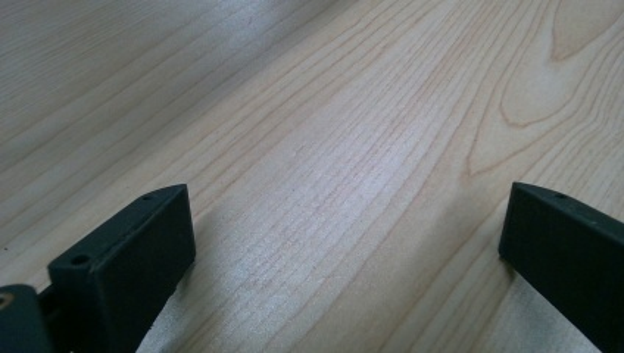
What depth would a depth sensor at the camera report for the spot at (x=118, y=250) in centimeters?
~6.3 cm

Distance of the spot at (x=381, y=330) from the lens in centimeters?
~11.0 cm

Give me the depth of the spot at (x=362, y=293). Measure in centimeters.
~11.6 cm

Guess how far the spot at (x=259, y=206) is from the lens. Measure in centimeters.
~13.2 cm

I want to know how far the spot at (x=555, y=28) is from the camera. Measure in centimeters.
~17.7 cm

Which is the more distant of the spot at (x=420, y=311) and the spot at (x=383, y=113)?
the spot at (x=383, y=113)

